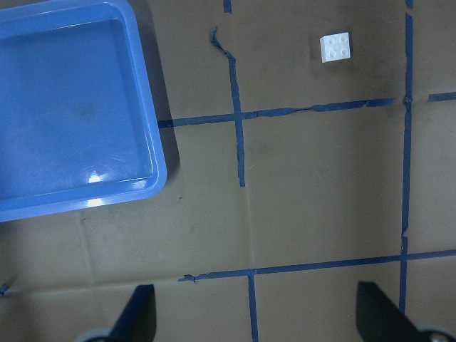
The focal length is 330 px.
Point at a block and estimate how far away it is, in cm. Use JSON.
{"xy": [335, 45], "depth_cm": 42.4}
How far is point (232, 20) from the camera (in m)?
0.434
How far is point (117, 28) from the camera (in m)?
0.432
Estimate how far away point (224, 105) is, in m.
0.457
